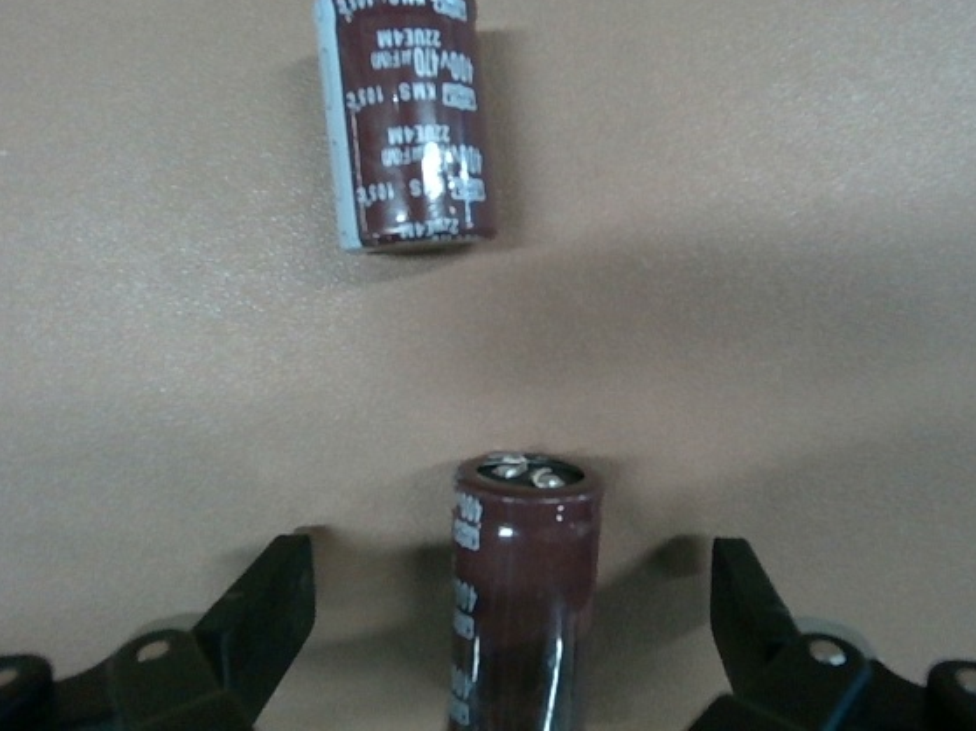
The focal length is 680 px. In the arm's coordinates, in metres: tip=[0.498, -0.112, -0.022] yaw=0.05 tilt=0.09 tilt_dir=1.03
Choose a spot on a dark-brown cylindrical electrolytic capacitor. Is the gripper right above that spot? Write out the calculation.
Dark-brown cylindrical electrolytic capacitor: pixel (518, 628)
Spot straight below the gripper: (512, 575)
Error right in the picture ≈ 0.002 m
Error up in the picture ≈ 0.006 m (measured in the arm's xy plane; from this camera angle, the point appears below the landing spot)
Picture right, in the arm's axes = (cos(yaw), sin(yaw)) = (cos(0.05), sin(0.05)) = (0.999, 0.050)
Picture up, in the arm's axes = (-sin(yaw), cos(yaw)) = (-0.050, 0.999)
Move = error right × picture right + error up × picture up = 0.002 × (0.999, 0.050) + 0.006 × (-0.050, 0.999) = (0.002, 0.006) m
Target = tip + move = (0.498, -0.112) + (0.002, 0.006) = (0.500, -0.106) m
Length of the move = √(0.002² + 0.006²) = 0.006 m
Lined up (within 0.02 m)? 0.006 < 0.02, so yes
